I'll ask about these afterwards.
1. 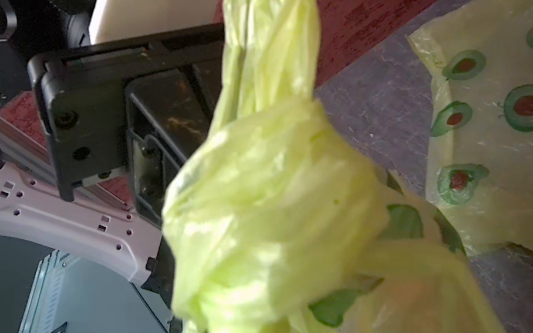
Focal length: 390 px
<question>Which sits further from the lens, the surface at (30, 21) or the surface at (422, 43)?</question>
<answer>surface at (422, 43)</answer>
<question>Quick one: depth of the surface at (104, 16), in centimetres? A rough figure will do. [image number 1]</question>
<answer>14</answer>
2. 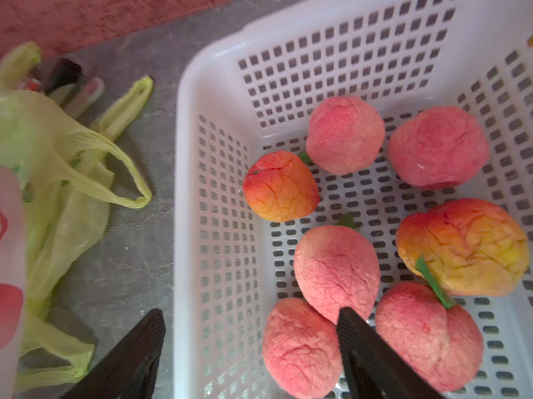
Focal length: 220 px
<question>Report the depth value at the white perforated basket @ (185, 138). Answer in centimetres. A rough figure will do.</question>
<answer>17</answer>
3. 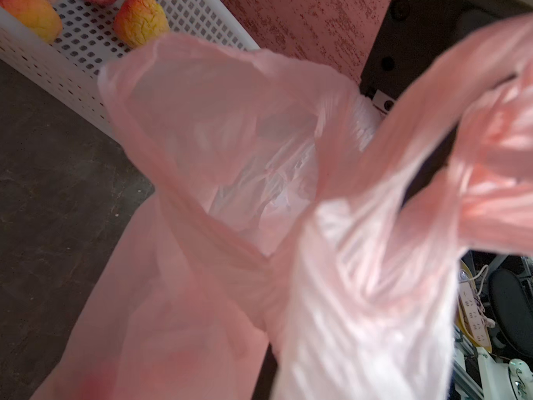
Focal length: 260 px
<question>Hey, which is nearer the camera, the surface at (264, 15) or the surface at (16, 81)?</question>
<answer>surface at (16, 81)</answer>
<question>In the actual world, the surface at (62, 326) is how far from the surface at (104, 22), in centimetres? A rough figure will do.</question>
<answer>36</answer>
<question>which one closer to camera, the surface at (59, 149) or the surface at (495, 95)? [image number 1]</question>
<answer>surface at (59, 149)</answer>
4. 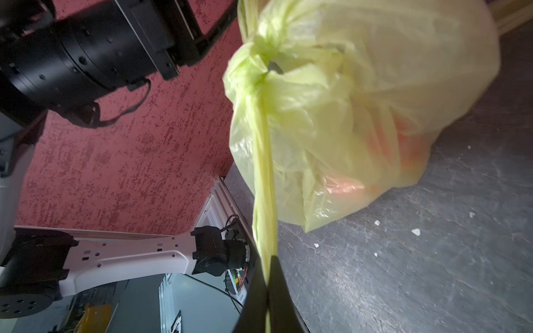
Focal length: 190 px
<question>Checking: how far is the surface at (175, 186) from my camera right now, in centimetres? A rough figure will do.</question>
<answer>66</answer>
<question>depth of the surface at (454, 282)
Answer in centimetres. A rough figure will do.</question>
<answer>22</answer>
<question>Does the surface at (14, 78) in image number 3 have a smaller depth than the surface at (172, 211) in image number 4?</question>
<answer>Yes.</answer>
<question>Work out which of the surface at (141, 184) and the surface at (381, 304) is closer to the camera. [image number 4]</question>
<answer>surface at (381, 304)</answer>
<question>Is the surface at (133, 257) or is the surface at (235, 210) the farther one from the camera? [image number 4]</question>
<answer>surface at (235, 210)</answer>
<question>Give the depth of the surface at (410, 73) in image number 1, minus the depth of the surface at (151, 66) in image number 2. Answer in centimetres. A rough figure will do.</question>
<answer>24</answer>
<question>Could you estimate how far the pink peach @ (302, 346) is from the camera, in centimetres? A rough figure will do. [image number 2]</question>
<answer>16</answer>
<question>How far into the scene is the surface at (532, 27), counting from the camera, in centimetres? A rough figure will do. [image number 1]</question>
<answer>49</answer>
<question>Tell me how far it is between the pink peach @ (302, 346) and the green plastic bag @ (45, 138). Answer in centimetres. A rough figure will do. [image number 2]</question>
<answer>38</answer>
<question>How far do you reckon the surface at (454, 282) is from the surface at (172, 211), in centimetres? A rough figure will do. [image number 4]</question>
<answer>74</answer>
